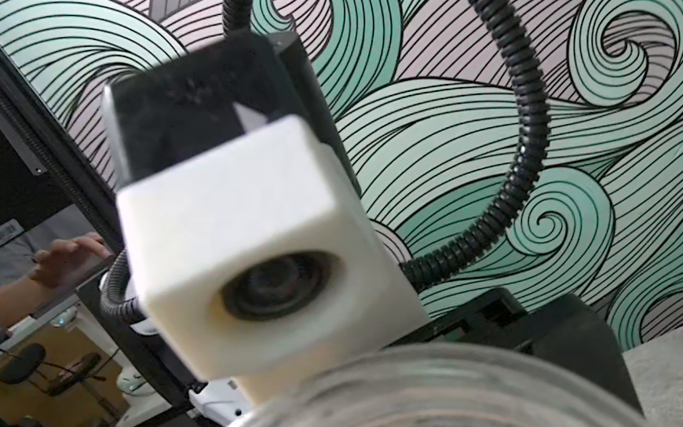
**Question:** Is the spot at pixel (x=486, y=151) at less than 0.9 m from the camera?
(A) Yes
(B) No
**Answer:** A

**Question:** Could you estimate how far the spot at pixel (x=538, y=246) is from the camera?
(A) 0.994 m
(B) 0.659 m
**Answer:** B

**Question:** Quick one: depth of the spot at pixel (x=34, y=5)?
(A) 1.178 m
(B) 0.683 m
(C) 0.396 m
(D) 0.230 m
**Answer:** B

**Question:** Between the spot at pixel (x=435, y=86) and the spot at pixel (x=416, y=16), what's the distance?
(A) 0.052 m
(B) 0.074 m
(C) 0.037 m
**Answer:** B

**Question:** Compute the depth of the spot at pixel (x=416, y=16) in camera coordinates.
(A) 1.060 m
(B) 0.598 m
**Answer:** B

**Question:** distance the spot at pixel (x=486, y=151) and the spot at pixel (x=429, y=10)
(A) 0.302 m
(B) 0.560 m
(C) 1.038 m
(D) 0.163 m
**Answer:** D

**Question:** What depth would a depth sensor at the camera report for the spot at pixel (x=429, y=10)?
(A) 0.953 m
(B) 0.594 m
**Answer:** B

**Question:** I'm checking: the spot at pixel (x=624, y=217) further than 0.87 m from the camera?
(A) No
(B) Yes
**Answer:** A

